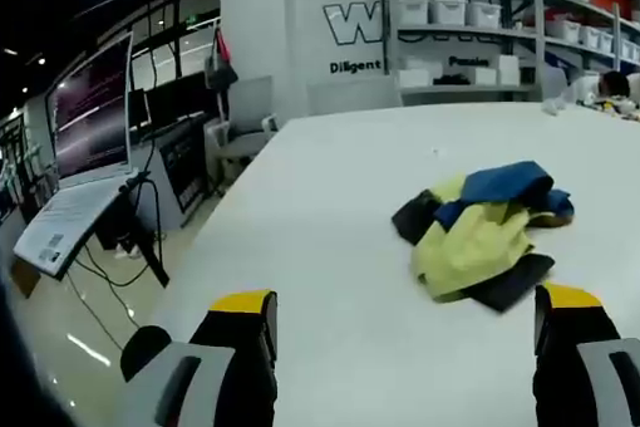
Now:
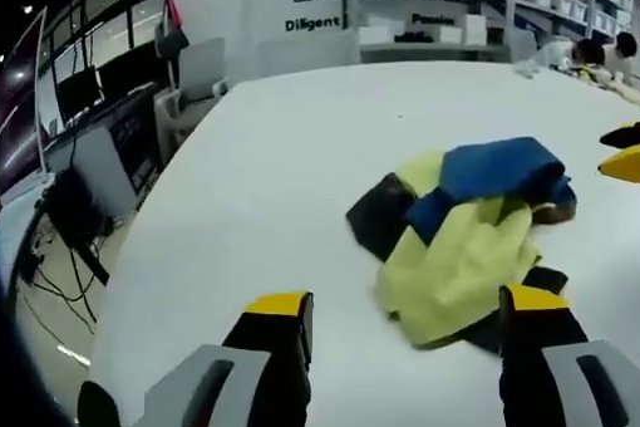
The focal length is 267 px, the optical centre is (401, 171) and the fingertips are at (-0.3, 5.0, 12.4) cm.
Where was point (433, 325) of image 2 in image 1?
[448, 282]
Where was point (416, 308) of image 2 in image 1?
[436, 271]
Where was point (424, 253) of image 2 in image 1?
[444, 236]
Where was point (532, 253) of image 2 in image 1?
[525, 241]
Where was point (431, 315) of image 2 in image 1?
[446, 276]
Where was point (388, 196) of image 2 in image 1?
[422, 203]
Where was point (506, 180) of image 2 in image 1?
[507, 190]
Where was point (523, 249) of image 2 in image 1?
[518, 238]
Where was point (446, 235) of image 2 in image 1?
[460, 225]
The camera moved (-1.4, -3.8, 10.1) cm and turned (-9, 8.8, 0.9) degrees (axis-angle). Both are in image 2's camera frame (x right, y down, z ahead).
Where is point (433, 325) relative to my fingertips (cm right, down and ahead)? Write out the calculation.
Same point in image 1: (448, 282)
Lens distortion: too large to triangulate
Depth by eye ≈ 16.6 cm
Right of the camera ≈ 2.3 cm
Down from the camera ≈ 11.0 cm
Offset = (right, down, depth) − fingertips = (2.3, 11.0, 16.6) − (-0.3, 5.0, 12.4) = (2.6, 6.0, 4.2) cm
Between the fingers? no
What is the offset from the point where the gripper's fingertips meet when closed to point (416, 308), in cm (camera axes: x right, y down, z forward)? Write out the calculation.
Same point in image 1: (436, 271)
Lens distortion: too large to triangulate
Depth by eye ≈ 17.3 cm
Right of the camera ≈ 1.1 cm
Down from the camera ≈ 9.8 cm
Offset = (right, down, depth) − fingertips = (1.1, 9.8, 17.3) − (-0.3, 5.0, 12.4) = (1.4, 4.8, 4.9) cm
Between the fingers? no
